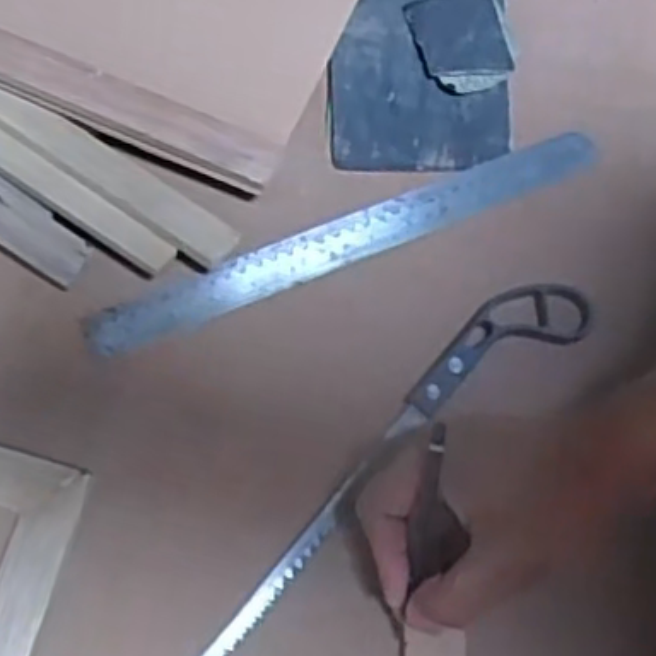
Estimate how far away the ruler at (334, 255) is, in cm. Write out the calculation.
Opposite edges: (90, 342), (594, 142)
Real size: about 32.1 cm
Size in pixels = sqrt((594 - 90)^2 + (342 - 142)^2) = 542 px
Focal length: about 1020 px
Distance = focal length * real size / size in pixels = 1020 * 32.1 / 542 = 60.4 cm
